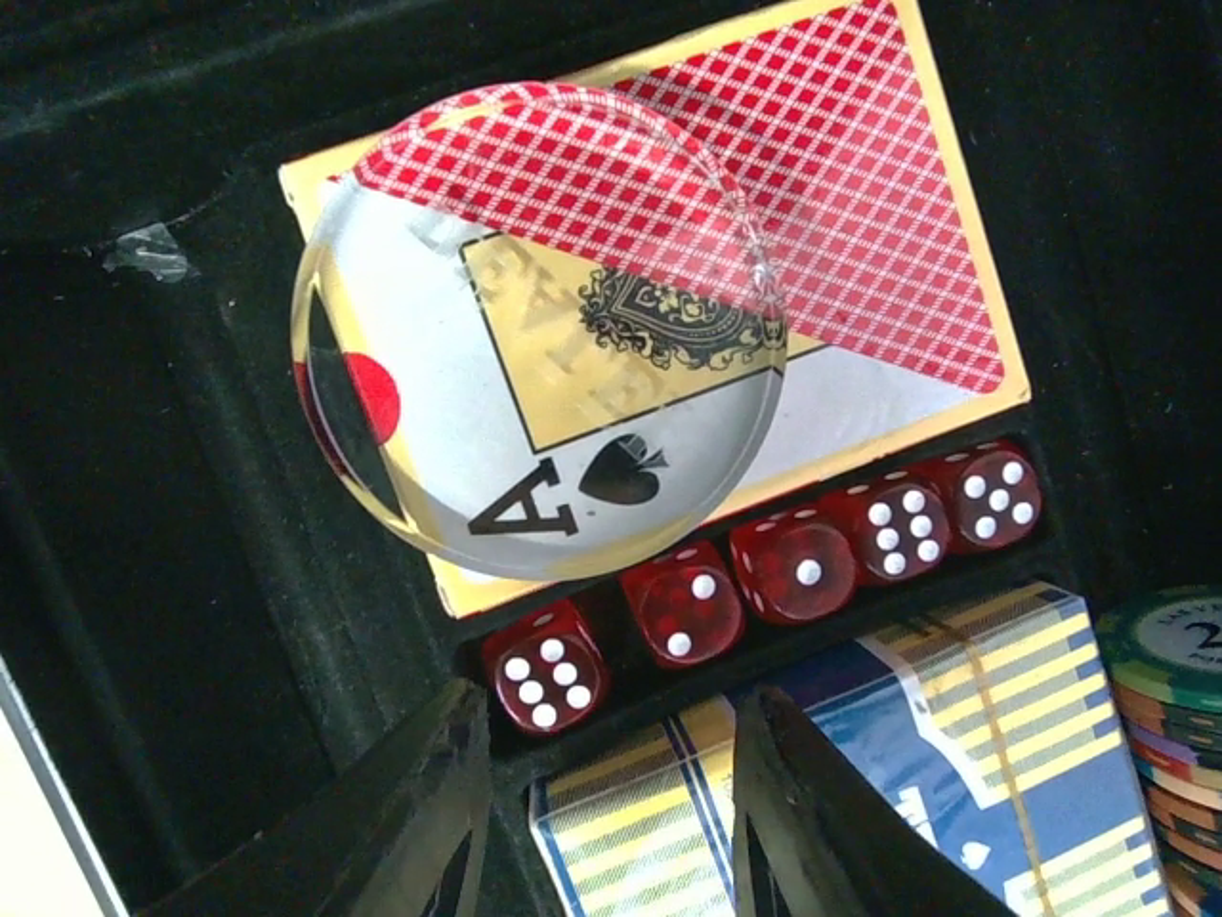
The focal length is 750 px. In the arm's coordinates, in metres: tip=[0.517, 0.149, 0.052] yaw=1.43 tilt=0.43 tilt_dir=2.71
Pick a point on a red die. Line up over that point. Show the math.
Red die: at (680, 593)
Spot straight below the gripper: (606, 660)
Gap right in the picture ≈ 0.012 m
Gap up in the picture ≈ 0.010 m
Picture right, in the arm's axes = (cos(yaw), sin(yaw)) = (cos(1.43), sin(1.43)) = (0.140, 0.990)
Picture up, in the arm's axes = (-sin(yaw), cos(yaw)) = (-0.990, 0.140)
Move = gap right × picture right + gap up × picture up = 0.012 × (0.140, 0.990) + 0.010 × (-0.990, 0.140) = (-0.008, 0.013) m
Target = tip + move = (0.517, 0.149) + (-0.008, 0.013) = (0.509, 0.162) m
Length of the move = √((-0.008)² + 0.013²) = 0.015 m
Lined up before moving (within 0.02 m)? 0.015 < 0.02, so yes
